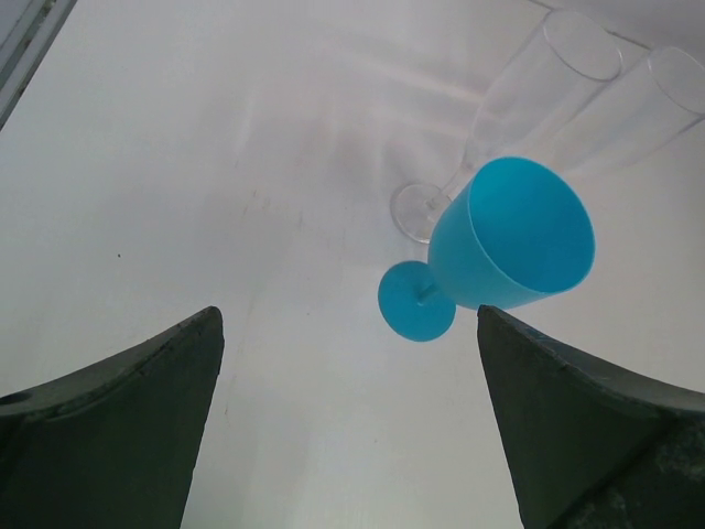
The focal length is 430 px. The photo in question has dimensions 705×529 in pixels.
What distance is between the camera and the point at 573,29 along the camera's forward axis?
0.245m

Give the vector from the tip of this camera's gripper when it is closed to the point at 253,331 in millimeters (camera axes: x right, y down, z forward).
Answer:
(-78, 33, 189)

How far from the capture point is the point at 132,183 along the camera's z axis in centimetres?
35.4

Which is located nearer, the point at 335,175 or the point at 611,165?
the point at 611,165

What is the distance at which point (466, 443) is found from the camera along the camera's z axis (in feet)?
1.160

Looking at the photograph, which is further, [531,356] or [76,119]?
[76,119]

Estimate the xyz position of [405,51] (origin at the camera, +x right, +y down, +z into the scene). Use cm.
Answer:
(5.9, -25.2, 50.2)

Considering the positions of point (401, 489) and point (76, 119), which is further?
point (76, 119)

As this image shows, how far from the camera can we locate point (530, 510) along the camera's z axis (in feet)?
0.350

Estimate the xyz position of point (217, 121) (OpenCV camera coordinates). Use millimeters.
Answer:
(-129, -134, 397)

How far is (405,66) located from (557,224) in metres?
0.313

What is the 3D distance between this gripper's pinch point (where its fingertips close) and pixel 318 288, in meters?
0.219

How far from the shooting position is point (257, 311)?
345 millimetres

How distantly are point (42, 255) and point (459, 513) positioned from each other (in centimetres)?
37.4

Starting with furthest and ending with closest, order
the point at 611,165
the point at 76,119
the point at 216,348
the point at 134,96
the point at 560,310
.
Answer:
the point at 560,310
the point at 134,96
the point at 76,119
the point at 611,165
the point at 216,348

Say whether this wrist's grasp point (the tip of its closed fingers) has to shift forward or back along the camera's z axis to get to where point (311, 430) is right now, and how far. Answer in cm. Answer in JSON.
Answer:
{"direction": "forward", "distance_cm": 17.5}

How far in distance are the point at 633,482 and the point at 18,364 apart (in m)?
0.352

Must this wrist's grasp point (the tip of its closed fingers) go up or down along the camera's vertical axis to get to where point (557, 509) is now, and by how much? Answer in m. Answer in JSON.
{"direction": "down", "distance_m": 0.035}

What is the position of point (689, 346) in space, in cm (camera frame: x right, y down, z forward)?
(36.2, 8.8, 46.0)

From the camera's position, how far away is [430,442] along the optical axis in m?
0.346

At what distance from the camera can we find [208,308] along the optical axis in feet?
0.476

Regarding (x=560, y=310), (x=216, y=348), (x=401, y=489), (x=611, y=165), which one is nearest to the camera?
(x=216, y=348)

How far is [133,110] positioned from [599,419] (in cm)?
42.0

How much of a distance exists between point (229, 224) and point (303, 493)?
8.61 inches

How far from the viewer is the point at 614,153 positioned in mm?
290

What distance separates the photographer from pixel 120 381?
0.279ft

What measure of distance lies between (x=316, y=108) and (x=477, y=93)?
206 mm
